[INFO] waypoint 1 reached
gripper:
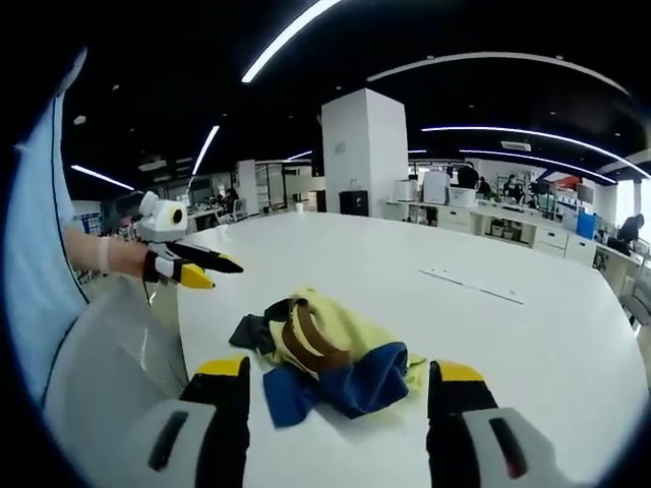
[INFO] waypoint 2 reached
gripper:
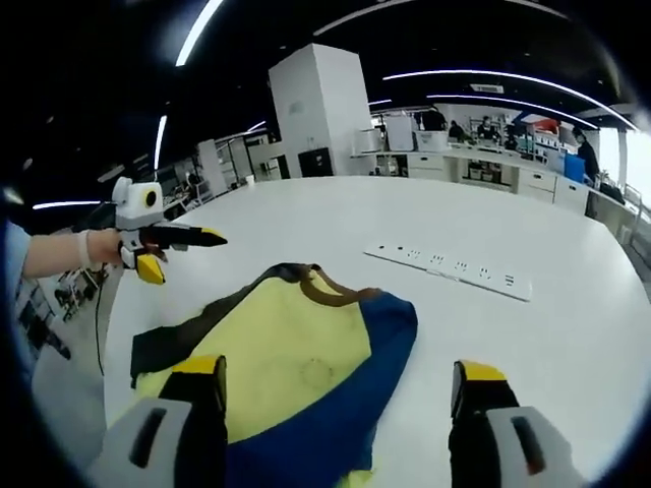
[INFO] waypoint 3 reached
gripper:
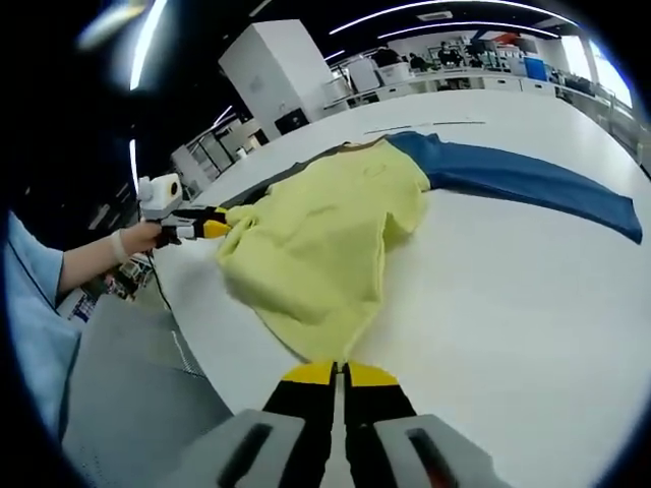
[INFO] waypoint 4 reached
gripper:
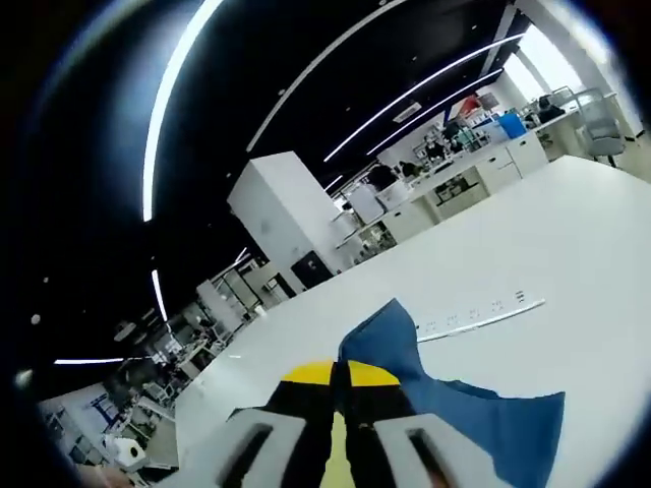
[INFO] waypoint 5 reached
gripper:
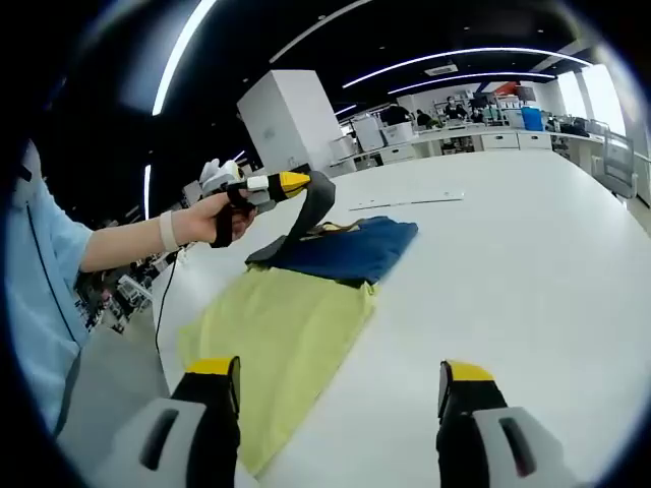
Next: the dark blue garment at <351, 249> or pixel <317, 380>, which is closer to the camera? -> pixel <317, 380>
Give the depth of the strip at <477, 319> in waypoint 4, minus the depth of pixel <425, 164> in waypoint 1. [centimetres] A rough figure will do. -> -496cm
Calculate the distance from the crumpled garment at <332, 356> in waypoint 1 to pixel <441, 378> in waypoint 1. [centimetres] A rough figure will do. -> roughly 15cm
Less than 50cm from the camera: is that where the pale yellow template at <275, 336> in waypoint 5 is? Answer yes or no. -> yes
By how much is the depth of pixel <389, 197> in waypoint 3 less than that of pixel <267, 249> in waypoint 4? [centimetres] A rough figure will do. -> 293cm
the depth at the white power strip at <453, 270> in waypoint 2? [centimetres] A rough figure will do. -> roughly 29cm
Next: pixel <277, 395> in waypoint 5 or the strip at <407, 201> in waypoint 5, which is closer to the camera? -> pixel <277, 395> in waypoint 5
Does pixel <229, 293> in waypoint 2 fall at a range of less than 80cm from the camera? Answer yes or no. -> yes
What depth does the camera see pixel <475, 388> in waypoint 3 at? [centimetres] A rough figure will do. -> roughly 8cm
